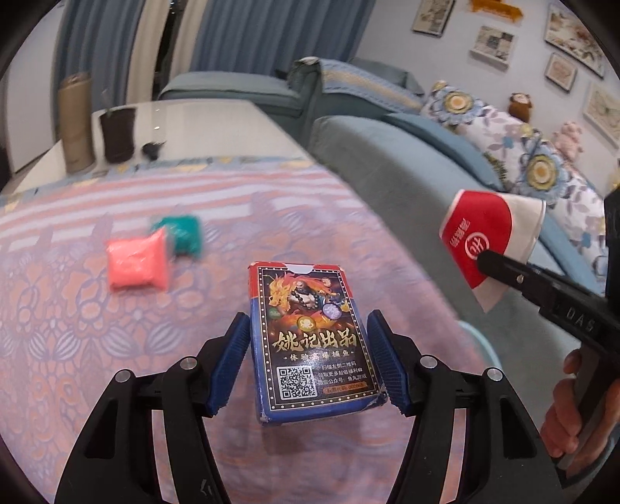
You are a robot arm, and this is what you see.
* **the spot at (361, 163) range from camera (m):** 0.782
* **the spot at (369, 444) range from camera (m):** 0.134
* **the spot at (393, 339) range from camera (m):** 0.091
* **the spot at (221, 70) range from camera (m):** 1.471
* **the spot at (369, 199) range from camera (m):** 0.778
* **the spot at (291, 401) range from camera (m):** 0.086
